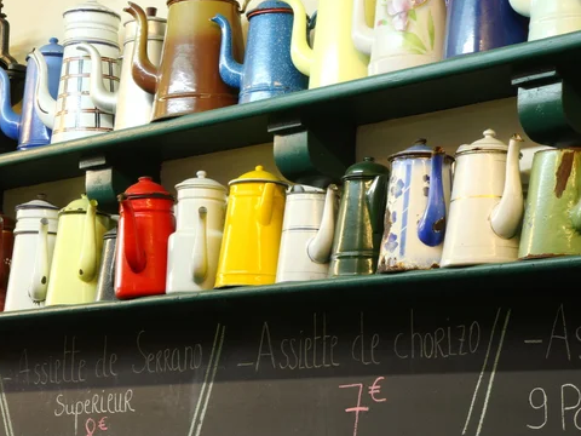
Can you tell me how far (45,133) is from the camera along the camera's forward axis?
4.07m

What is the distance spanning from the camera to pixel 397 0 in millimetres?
3086

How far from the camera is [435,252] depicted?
2.91 metres

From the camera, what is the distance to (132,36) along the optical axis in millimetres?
3883

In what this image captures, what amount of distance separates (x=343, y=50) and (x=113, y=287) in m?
0.75

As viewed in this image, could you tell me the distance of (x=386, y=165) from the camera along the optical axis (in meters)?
3.45

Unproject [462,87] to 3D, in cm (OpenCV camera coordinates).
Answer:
(30, -22, 306)

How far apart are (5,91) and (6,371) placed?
68cm

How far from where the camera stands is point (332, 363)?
3.41 meters

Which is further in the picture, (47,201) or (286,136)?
(47,201)

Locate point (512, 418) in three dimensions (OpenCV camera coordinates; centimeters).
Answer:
(37, 34, 300)

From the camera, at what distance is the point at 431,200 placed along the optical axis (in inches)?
116

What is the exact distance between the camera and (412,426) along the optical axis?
3.20 metres

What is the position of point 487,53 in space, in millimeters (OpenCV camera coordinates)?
(308, -257, 2784)

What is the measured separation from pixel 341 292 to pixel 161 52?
91 centimetres

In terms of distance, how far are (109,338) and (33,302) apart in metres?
0.23

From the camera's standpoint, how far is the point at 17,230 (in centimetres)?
400

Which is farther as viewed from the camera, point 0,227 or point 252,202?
point 0,227

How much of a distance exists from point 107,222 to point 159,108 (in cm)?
42

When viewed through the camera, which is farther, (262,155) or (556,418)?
(262,155)

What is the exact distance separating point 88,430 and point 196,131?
0.84 meters
